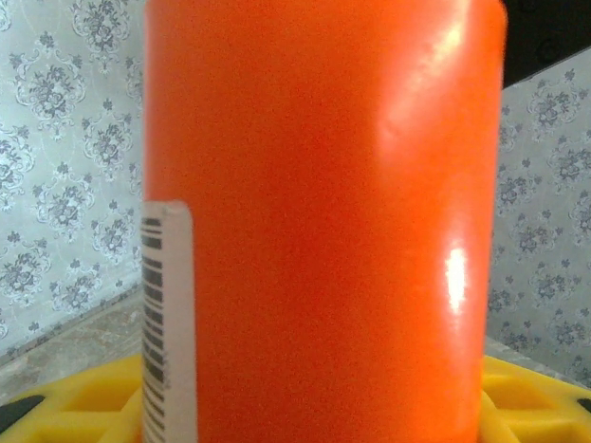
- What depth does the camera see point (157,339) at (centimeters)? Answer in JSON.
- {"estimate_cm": 5.0}
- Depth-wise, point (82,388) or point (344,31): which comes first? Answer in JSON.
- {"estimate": "point (344,31)"}
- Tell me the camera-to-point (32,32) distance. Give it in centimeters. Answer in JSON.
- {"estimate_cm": 34.0}
